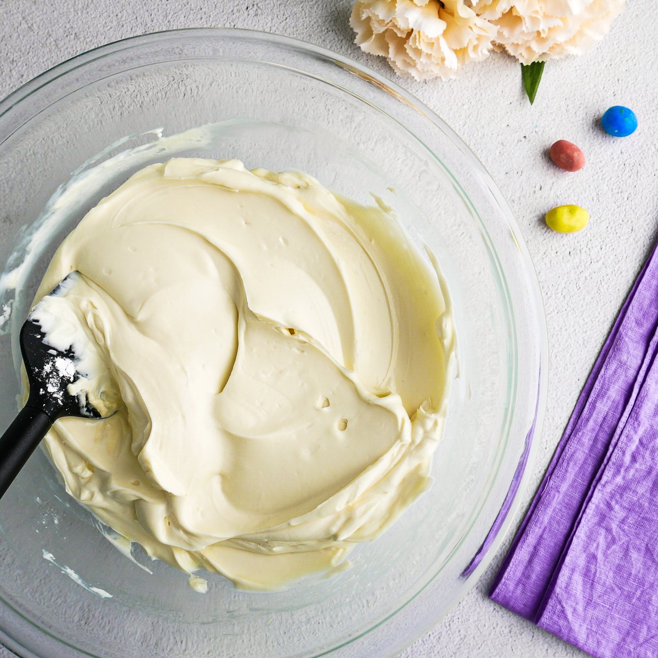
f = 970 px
Confirm or deny: the yellow speckled candy egg at (567,218) is wider than 30 millimetres. No
Which is nearer to us in this shot, the spatula head or the green leaf? Answer in a sentence. In the depth comparison of the spatula head and the green leaf, the closer one is the spatula head.
What would you say the width of the green leaf is? Answer in a sentence. The green leaf has a width of 9 millimetres.
